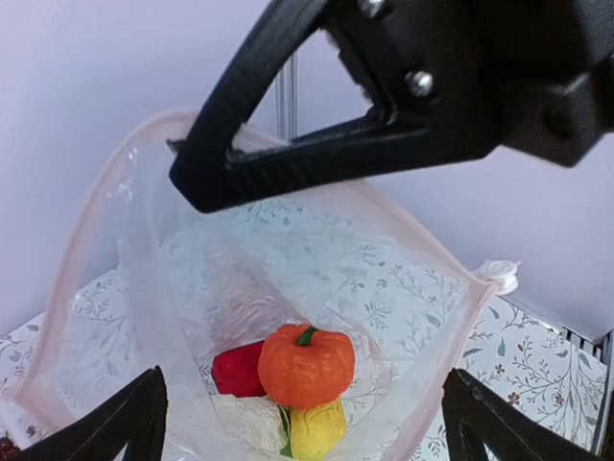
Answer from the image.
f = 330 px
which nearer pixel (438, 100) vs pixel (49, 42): pixel (438, 100)
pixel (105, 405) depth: 6.6 centimetres
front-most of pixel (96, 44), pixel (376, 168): pixel (376, 168)
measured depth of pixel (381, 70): 6.9 centimetres
